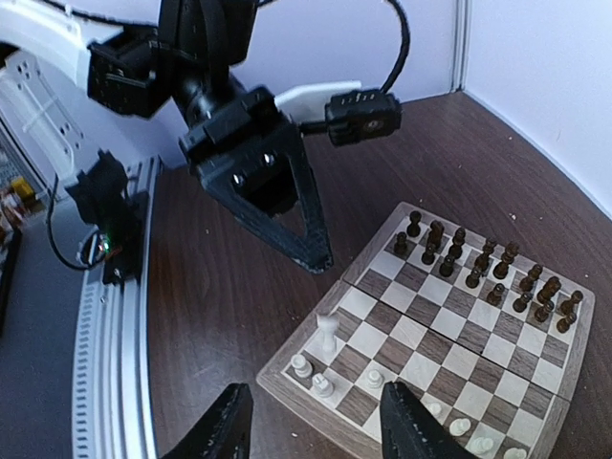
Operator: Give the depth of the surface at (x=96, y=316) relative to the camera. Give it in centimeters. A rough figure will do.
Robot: 39cm
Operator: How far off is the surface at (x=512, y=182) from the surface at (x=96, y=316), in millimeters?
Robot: 666mm
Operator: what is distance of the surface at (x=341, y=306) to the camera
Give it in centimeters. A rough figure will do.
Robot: 33cm
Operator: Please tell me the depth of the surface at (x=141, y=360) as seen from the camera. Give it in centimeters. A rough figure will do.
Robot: 34cm
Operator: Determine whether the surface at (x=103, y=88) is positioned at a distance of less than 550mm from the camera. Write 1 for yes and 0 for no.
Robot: 1
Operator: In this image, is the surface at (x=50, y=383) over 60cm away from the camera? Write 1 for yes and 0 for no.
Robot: 0
